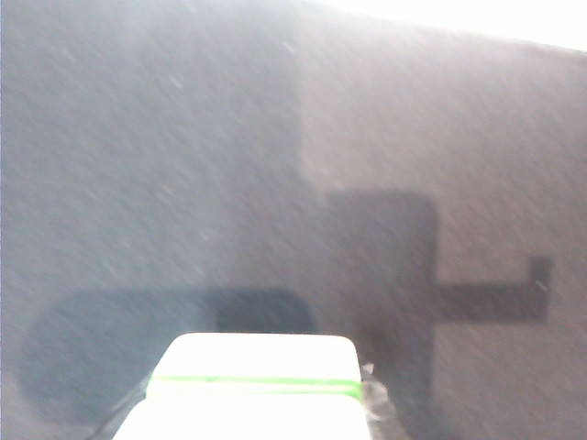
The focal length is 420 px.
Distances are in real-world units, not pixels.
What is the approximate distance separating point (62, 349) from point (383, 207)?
0.096 meters

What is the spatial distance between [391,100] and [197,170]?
53mm

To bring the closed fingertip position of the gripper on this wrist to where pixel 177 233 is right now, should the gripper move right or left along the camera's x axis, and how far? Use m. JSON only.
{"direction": "left", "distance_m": 0.024}

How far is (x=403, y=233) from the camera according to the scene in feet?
0.370

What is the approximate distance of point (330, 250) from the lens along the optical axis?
113 mm

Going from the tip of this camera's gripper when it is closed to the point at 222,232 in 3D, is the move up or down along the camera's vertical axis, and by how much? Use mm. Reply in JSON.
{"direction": "up", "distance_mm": 35}

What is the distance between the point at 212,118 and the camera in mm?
107

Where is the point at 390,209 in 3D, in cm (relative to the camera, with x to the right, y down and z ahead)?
(2.4, -0.3, 11.2)

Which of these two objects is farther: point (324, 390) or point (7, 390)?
point (7, 390)

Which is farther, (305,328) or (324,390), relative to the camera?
(305,328)

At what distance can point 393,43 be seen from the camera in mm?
105

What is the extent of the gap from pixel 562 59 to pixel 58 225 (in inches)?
5.42

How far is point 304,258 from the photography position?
0.371 feet

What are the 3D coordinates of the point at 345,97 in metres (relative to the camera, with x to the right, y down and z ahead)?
(0.011, -0.032, 0.107)

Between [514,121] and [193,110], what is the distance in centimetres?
8.3

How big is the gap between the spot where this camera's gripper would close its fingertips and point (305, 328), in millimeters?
25

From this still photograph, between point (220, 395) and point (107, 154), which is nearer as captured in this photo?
point (220, 395)

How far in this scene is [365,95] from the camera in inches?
4.20

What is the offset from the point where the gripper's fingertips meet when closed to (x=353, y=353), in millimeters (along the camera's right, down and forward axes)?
(20, -10, -6)

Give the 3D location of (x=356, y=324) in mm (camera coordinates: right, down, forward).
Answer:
(15, 29, 116)

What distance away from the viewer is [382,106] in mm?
107

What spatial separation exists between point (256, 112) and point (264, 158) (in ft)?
0.039

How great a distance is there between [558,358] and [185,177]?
0.117 m

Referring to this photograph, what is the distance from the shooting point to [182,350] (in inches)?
3.44

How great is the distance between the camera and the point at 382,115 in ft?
0.353
